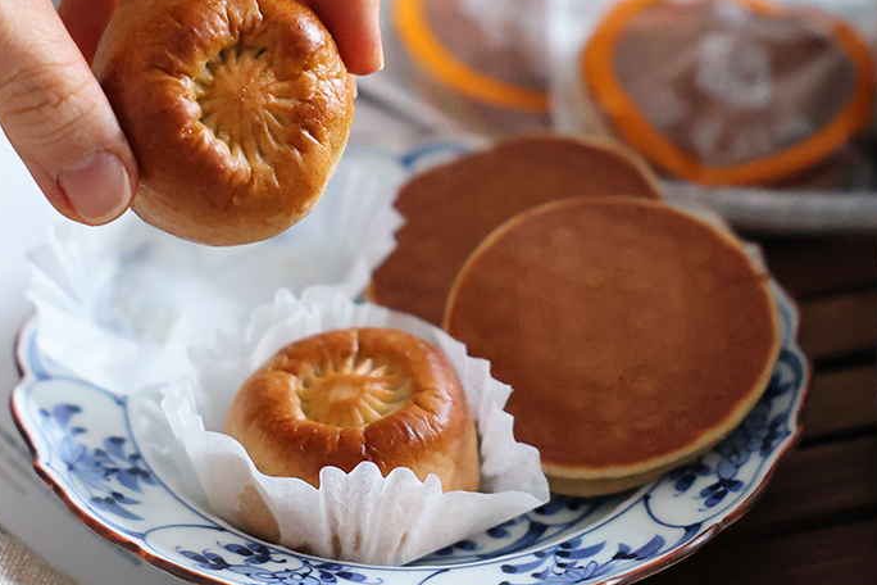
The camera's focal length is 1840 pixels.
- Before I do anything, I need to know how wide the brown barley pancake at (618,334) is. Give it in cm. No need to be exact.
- 7 cm
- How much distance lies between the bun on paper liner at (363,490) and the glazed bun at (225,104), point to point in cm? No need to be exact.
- 8 cm
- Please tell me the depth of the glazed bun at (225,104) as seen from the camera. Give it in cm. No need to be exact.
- 35 cm
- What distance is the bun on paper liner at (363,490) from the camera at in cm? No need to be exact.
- 36 cm
